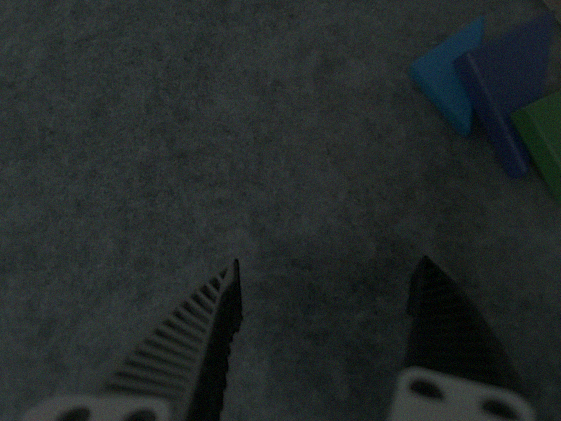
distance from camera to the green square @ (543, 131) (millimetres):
123
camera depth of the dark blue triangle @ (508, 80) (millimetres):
137
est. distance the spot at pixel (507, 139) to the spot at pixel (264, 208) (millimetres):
89
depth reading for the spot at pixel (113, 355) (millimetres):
150
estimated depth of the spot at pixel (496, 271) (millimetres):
136
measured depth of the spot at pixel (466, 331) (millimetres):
89
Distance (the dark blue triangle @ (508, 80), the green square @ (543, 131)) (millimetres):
25
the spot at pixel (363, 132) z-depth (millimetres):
155
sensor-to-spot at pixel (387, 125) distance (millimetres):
155
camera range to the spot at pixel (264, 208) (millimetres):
154
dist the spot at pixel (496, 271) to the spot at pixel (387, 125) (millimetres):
65
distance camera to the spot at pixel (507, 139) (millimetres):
135
